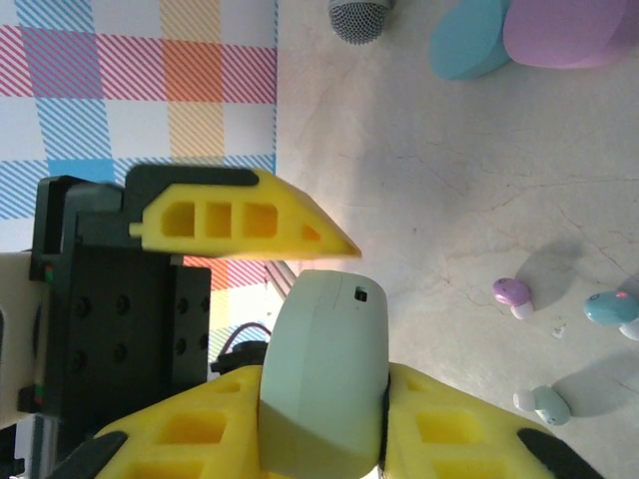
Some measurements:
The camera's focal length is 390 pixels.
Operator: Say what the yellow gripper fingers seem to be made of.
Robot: They seem to be made of moulded or printed plastic.
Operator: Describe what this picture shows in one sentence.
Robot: A gripper with yellow fingers holds a pale green rounded object above a light surface with small earbud-like pieces, blue and purple rounded objects, a microphone-like item and a colourful checked cloth.
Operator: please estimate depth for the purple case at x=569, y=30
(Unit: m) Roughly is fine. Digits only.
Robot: 0.17
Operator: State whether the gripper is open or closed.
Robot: The gripper is partly closed, with its fingers around a pale green object.
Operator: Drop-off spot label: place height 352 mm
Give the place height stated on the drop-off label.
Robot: 352 mm
